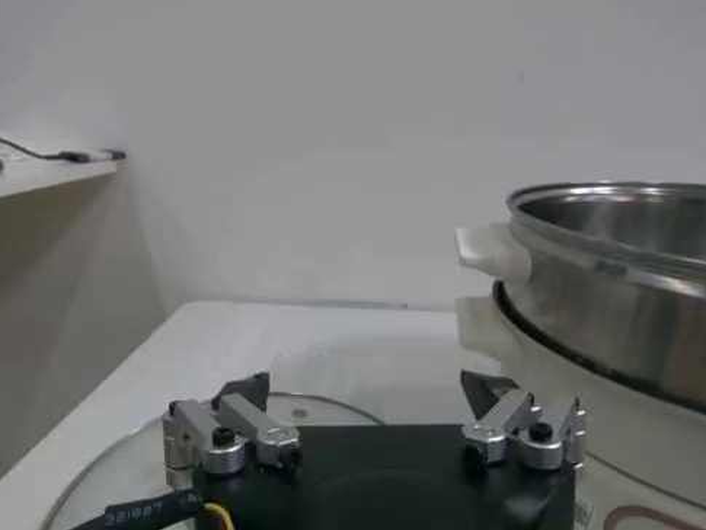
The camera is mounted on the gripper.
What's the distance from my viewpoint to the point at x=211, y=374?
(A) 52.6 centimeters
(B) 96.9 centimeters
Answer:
A
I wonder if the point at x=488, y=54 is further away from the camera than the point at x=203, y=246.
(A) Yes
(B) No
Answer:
B
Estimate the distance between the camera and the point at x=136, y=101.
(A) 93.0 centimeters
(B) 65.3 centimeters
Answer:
B
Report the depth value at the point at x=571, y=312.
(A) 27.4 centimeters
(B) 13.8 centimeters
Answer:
A
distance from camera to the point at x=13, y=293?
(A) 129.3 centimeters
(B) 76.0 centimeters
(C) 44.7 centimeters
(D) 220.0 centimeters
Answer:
B
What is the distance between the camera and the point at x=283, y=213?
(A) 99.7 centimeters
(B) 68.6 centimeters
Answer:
B
